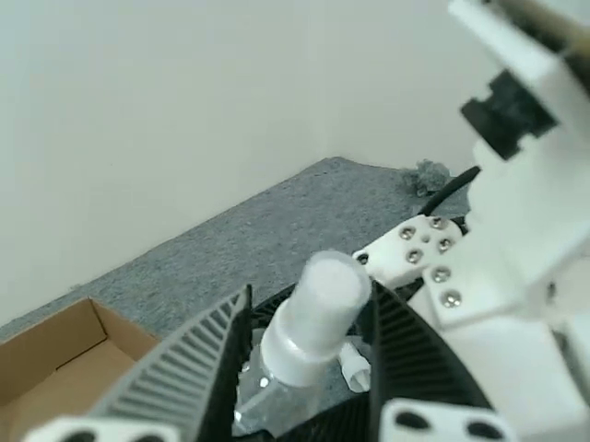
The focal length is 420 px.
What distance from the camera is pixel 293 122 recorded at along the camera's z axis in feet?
2.617

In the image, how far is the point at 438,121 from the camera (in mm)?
668

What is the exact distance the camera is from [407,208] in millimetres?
569

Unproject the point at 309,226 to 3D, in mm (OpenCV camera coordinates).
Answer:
(22, 5, 561)

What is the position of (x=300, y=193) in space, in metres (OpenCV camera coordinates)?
(0.011, -0.047, 0.662)

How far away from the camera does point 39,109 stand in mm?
452

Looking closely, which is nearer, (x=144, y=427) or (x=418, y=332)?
(x=144, y=427)

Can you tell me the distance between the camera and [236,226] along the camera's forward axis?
58.9 cm

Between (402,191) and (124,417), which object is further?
(402,191)

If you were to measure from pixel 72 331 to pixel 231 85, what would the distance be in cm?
42.7

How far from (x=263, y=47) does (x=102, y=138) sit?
0.314 metres

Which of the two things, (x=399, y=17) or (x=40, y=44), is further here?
(x=399, y=17)

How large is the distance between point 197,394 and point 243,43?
2.148 ft

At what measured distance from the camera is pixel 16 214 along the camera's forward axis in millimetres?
459

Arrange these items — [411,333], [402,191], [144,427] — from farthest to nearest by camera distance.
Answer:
[402,191] → [411,333] → [144,427]

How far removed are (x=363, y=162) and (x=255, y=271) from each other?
1.196ft

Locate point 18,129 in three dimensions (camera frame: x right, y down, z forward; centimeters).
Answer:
(-29.1, -10.0, 44.2)

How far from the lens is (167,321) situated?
424mm

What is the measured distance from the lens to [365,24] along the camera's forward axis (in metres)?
0.663

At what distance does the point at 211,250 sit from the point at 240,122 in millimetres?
249

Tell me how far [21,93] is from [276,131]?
0.415 meters

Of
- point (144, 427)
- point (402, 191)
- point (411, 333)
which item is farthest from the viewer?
point (402, 191)

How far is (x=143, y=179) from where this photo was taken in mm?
572
